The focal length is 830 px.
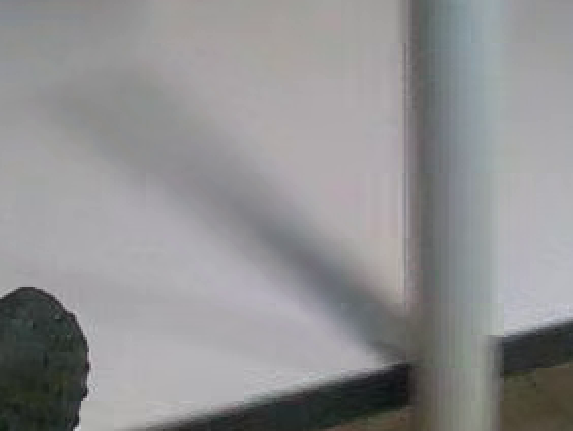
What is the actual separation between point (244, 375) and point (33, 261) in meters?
0.10

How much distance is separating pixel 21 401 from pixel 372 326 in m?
0.18

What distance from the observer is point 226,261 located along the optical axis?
29.1 centimetres

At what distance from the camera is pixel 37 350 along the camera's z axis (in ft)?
0.28

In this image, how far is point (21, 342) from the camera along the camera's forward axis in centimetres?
8.3

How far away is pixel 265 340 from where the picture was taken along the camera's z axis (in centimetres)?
24.7

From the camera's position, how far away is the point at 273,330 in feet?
0.83

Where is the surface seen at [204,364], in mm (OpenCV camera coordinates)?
(-24, 43, 235)

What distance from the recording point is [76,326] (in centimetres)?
9.9

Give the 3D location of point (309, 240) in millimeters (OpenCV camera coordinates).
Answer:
(8, 10, 303)

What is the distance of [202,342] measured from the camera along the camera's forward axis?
0.809 feet

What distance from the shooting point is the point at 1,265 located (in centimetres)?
29.1

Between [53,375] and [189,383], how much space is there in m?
0.14

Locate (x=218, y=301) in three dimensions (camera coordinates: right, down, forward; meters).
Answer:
(-0.022, 0.028, 0.268)

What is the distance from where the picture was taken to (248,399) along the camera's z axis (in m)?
0.22
